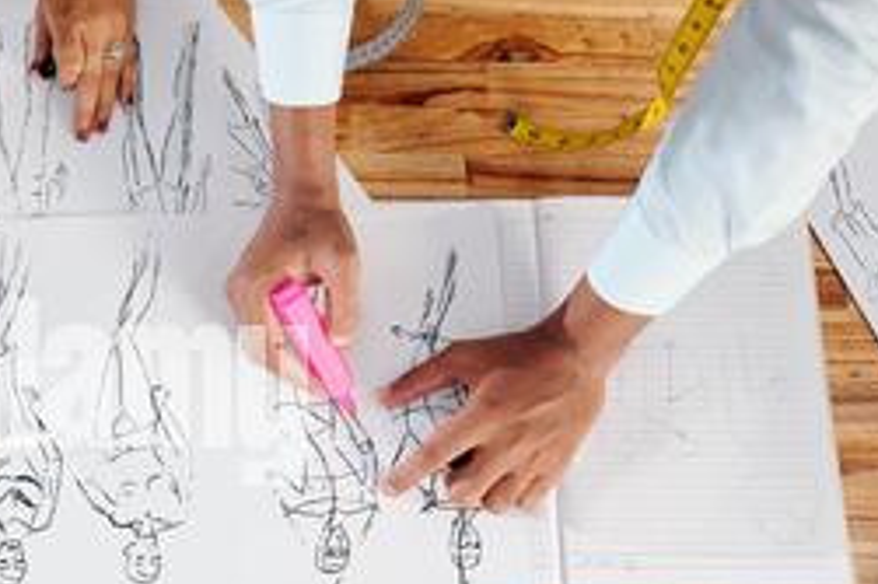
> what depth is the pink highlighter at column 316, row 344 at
Around 1.34m.
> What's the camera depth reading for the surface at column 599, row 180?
1.42m, roughly.
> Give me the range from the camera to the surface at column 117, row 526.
It's roughly 1.33m from the lens.
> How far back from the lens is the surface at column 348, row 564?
The depth is 1.32m.
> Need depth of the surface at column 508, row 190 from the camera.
Depth: 1.41m.
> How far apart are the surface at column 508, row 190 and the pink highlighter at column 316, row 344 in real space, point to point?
The distance is about 0.17m.
